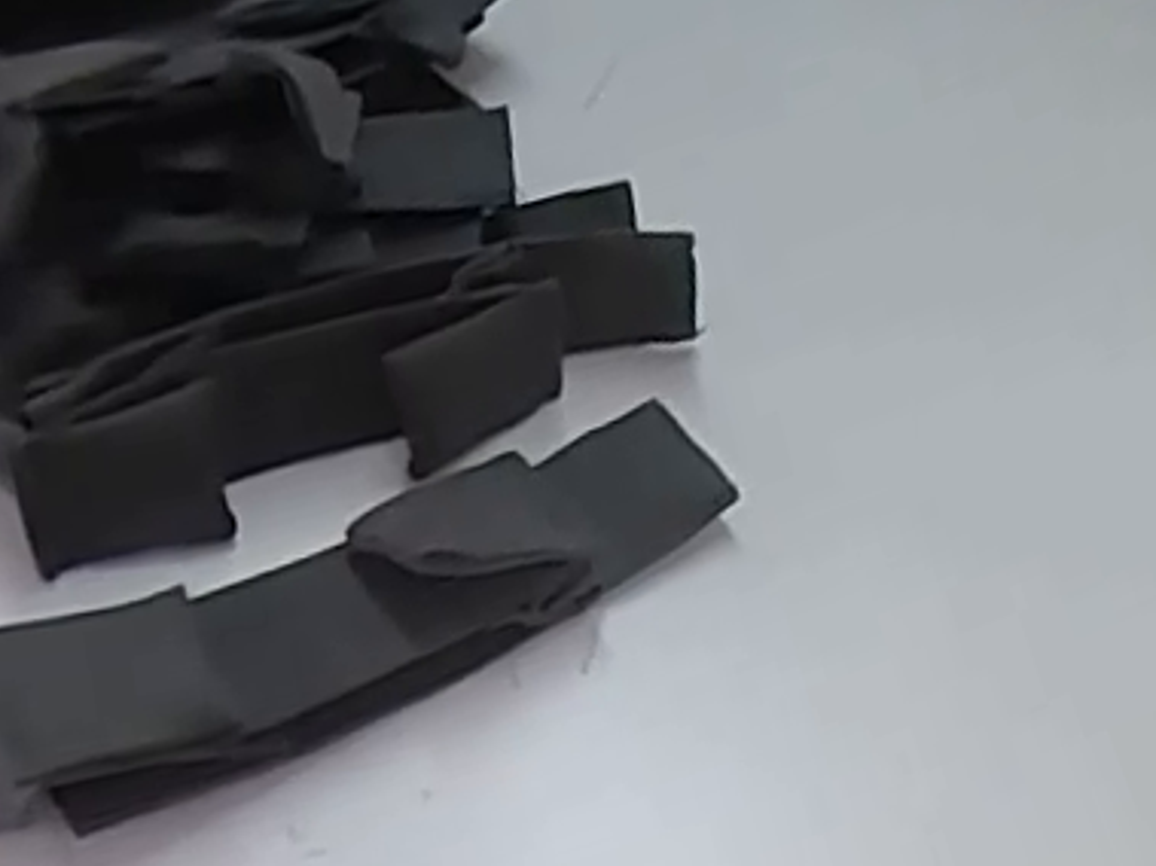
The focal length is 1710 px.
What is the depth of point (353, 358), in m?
0.44
